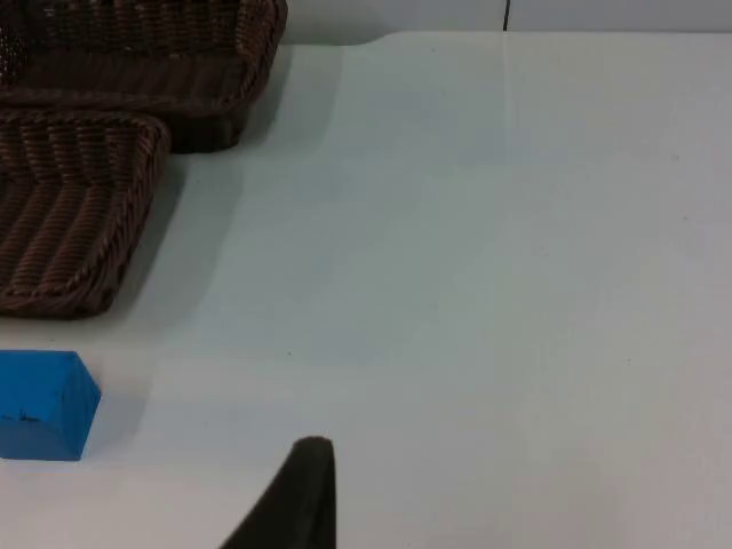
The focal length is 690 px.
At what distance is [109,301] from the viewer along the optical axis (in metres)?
0.49

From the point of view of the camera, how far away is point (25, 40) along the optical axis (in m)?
0.69

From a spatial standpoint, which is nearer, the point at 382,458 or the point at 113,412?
the point at 382,458

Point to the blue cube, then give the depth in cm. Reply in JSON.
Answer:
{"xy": [42, 406], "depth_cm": 40.1}

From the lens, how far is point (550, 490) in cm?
40.7

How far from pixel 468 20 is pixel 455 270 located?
0.34 metres

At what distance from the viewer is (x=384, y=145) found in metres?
0.62

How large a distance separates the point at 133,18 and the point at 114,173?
205 mm

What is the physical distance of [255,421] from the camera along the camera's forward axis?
1.455ft

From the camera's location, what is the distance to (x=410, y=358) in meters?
0.47

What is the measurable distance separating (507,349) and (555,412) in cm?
5.4

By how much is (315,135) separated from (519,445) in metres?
0.34

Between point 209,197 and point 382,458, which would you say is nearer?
point 382,458

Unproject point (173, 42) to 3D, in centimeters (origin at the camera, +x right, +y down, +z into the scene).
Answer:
(-18.9, -24.8, 69.3)

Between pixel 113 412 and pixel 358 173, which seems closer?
pixel 113 412

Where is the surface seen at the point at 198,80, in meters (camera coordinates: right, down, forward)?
(-0.157, -0.202, 0.664)

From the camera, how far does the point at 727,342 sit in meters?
0.47

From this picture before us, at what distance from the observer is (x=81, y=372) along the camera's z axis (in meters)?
0.43
